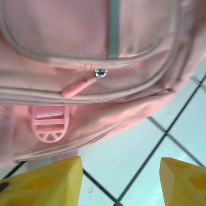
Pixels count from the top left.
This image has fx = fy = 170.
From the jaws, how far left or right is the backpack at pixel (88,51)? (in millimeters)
25 millimeters left to line up with the backpack at pixel (88,51).

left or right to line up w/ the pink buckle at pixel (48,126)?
Pretty sure it's left.

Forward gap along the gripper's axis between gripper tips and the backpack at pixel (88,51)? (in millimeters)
I'd say 71 millimeters.

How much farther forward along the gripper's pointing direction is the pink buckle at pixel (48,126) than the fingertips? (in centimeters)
5.9 centimeters.

